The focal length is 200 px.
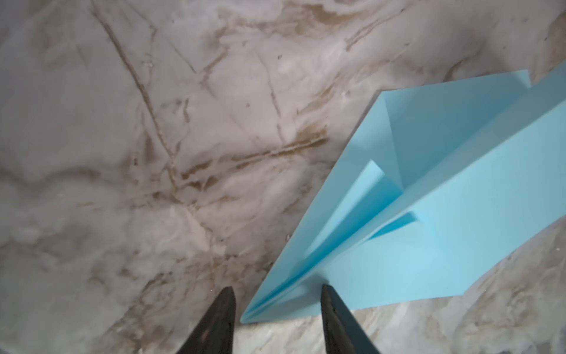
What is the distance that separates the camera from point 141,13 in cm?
9.5

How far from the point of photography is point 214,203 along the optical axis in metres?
0.102

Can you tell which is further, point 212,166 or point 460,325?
point 460,325

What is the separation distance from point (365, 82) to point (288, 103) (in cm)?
4.5

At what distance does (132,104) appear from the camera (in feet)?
0.316

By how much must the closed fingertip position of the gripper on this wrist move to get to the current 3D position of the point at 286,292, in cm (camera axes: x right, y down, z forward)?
(0.4, -0.3, 0.1)

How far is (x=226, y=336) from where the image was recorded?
80 mm

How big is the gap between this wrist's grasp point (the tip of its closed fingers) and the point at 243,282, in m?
0.022

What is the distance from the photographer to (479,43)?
11.8 cm

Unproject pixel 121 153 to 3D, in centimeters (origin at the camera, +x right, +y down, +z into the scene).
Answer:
(-7.6, -1.5, 9.6)

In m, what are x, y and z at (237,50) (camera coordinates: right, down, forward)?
(-0.021, -0.065, 0.101)

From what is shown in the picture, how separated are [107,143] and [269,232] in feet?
0.292

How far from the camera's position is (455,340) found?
12.3cm

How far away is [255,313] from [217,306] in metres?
0.030

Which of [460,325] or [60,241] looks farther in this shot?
[460,325]

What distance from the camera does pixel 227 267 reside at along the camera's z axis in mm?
104

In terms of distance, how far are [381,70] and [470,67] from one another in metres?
0.057

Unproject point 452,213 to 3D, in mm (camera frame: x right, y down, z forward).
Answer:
(78, 11, 89)

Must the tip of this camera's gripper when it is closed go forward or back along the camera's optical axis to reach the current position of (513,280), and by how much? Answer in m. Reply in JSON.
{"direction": "forward", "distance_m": 0.032}

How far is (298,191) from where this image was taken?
0.353 ft

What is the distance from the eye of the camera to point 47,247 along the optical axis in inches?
3.70

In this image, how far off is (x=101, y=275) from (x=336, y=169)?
12.9cm

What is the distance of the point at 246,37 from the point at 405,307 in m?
0.167

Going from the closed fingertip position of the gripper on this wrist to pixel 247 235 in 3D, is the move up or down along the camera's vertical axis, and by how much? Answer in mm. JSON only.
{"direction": "up", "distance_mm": 26}
